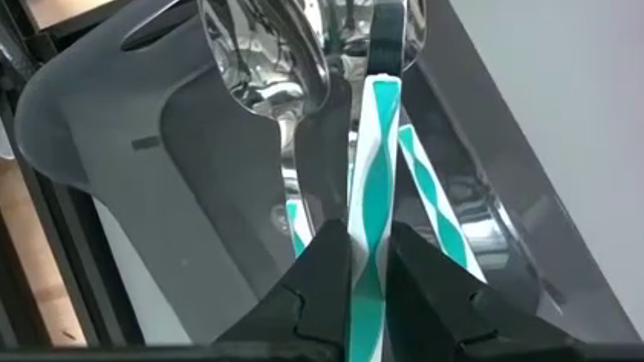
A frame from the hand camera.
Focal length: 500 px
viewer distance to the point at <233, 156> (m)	0.231
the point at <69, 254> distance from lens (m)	0.234
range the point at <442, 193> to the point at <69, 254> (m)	0.174
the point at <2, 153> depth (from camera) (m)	0.227
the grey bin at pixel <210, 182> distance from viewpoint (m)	0.234
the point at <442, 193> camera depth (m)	0.183
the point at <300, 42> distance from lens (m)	0.144
